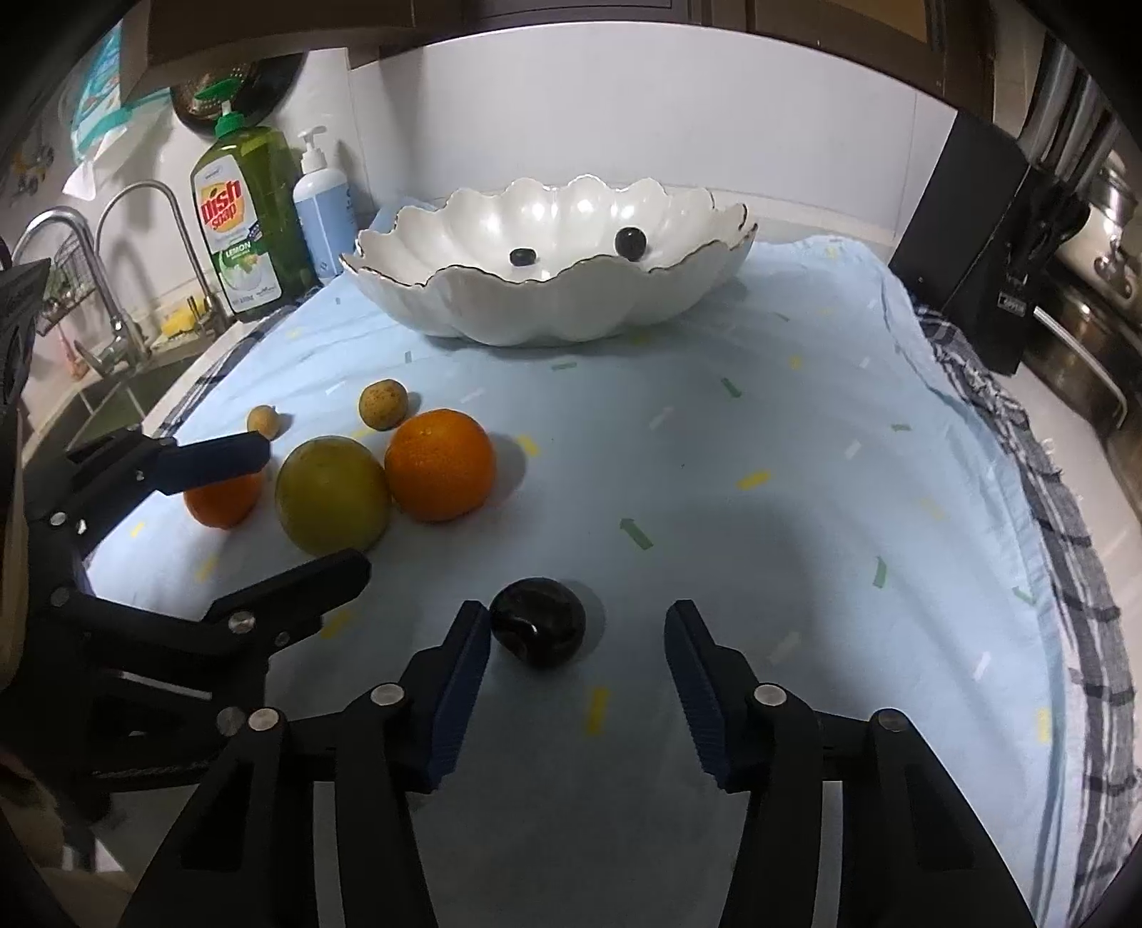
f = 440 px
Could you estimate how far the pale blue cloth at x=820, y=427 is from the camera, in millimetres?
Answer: 193 millimetres.
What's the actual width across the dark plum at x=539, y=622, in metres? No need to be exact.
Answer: 0.03 metres.
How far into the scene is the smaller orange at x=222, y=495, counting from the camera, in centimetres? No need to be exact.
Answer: 16 centimetres.
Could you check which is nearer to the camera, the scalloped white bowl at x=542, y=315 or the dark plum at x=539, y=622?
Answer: The dark plum.
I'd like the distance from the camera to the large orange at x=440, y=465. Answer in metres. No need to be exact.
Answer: 0.15 metres.
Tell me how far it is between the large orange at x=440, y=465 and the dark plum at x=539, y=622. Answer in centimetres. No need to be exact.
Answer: 7 centimetres.
